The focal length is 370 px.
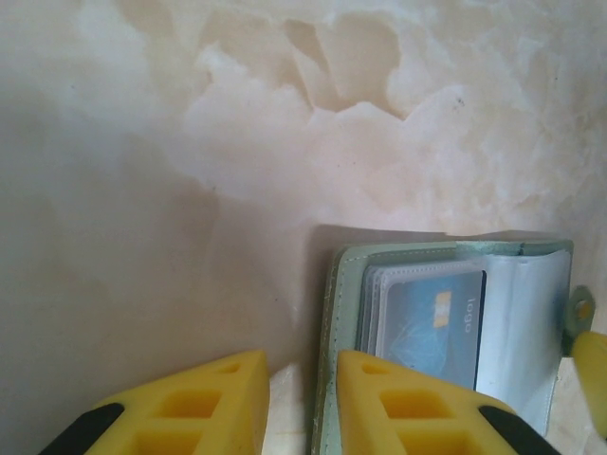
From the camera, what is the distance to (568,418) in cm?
22.2

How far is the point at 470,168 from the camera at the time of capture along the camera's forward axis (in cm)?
13.6

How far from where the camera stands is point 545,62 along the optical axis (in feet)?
0.525

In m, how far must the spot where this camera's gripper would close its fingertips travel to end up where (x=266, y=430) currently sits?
0.019

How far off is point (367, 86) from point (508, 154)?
0.268 ft

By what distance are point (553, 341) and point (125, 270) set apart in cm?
19.4

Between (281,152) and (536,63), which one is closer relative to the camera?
(281,152)

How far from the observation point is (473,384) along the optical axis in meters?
0.135

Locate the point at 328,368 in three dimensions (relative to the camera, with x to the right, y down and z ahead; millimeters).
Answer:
(8, 36, 98)

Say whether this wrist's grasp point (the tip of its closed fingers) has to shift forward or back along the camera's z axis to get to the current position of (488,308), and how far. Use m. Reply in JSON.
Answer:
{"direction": "forward", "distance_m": 0.039}

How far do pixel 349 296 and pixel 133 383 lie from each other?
0.177 ft

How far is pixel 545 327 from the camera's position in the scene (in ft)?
0.550

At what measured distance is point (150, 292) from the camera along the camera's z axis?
0.251 feet

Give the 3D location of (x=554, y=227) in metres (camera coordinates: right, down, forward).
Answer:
(0.127, -0.001, 0.183)

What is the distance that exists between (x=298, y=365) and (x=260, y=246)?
0.116ft

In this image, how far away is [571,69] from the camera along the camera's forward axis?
17.5cm

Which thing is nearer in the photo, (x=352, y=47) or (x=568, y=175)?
(x=352, y=47)

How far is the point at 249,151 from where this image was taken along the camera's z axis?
0.281ft

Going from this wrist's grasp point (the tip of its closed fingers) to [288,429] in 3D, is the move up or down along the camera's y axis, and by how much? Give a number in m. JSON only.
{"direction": "down", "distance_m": 0.020}

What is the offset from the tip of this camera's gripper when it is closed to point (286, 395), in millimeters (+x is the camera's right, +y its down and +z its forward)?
(-4, 10, 6)

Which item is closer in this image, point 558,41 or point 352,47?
point 352,47

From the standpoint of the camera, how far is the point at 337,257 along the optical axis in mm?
100

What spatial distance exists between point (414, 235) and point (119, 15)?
9.9cm

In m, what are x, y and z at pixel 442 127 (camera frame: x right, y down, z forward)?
(0.049, -0.035, 0.124)

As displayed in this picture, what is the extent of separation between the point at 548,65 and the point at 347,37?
11.8cm

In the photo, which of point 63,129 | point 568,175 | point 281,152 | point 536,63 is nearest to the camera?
point 63,129

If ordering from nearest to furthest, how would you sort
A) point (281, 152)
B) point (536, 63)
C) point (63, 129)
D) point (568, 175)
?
point (63, 129)
point (281, 152)
point (536, 63)
point (568, 175)
